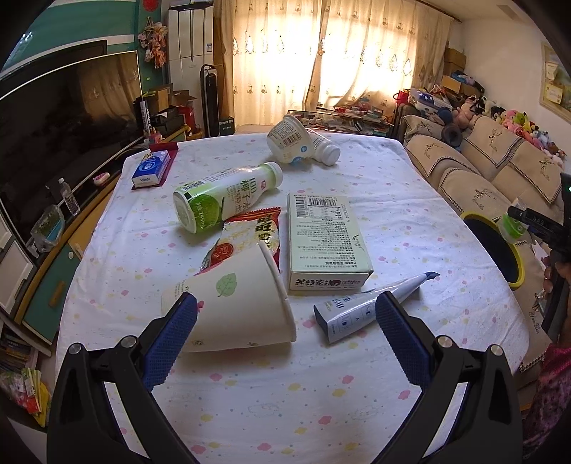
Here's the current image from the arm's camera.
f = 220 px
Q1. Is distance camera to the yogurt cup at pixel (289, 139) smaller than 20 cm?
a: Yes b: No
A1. b: No

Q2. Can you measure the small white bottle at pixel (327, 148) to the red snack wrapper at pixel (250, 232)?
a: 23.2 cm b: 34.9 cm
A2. a: 23.2 cm

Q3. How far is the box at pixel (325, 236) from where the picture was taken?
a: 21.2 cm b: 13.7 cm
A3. a: 21.2 cm

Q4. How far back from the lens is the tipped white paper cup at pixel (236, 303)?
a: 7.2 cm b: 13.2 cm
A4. b: 13.2 cm

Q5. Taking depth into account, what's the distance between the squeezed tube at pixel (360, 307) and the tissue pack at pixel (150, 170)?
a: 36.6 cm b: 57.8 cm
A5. a: 36.6 cm

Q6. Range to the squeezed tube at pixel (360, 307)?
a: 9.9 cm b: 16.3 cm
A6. b: 16.3 cm

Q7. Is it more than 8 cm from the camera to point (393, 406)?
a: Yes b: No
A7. a: Yes

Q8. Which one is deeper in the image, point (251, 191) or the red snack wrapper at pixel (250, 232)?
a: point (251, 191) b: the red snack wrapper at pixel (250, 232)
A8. a: point (251, 191)

